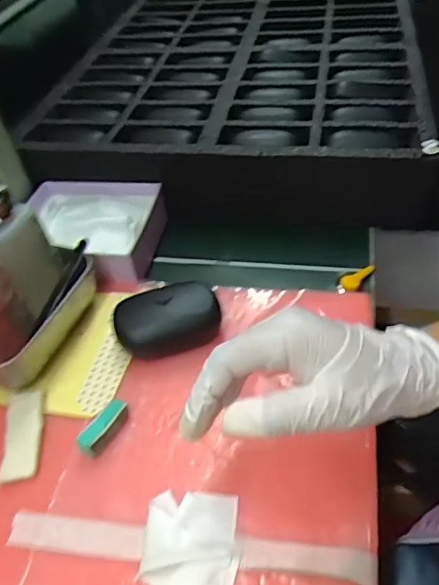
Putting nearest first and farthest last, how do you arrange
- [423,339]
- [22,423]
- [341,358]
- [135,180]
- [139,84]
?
[341,358] < [423,339] < [22,423] < [135,180] < [139,84]

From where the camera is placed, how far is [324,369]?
245mm

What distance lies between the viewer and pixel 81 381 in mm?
381

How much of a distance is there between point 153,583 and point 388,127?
431 millimetres

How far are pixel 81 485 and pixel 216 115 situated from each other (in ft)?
1.24

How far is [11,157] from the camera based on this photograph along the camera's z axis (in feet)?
1.61

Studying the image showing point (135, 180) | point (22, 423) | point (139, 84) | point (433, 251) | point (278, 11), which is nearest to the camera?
point (22, 423)

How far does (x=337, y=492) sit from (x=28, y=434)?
215 millimetres

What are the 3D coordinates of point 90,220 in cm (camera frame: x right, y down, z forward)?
(-12.3, -6.8, 47.8)

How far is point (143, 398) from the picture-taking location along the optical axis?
0.36 meters

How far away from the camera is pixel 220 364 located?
25.2 centimetres

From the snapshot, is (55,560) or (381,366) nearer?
(381,366)

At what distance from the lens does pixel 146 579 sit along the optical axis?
275 mm

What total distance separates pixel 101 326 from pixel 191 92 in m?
0.30

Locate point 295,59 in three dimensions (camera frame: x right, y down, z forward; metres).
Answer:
(0.091, -0.277, 0.599)

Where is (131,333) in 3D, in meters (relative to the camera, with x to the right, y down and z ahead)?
(-0.067, 0.031, 0.374)

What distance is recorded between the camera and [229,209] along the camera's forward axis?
53.5 cm

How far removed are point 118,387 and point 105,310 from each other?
0.267 feet

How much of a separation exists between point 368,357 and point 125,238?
289 mm

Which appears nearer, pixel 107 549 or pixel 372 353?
pixel 372 353

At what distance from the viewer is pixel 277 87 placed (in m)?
0.56

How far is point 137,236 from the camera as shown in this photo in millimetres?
485

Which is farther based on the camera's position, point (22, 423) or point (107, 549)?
point (22, 423)
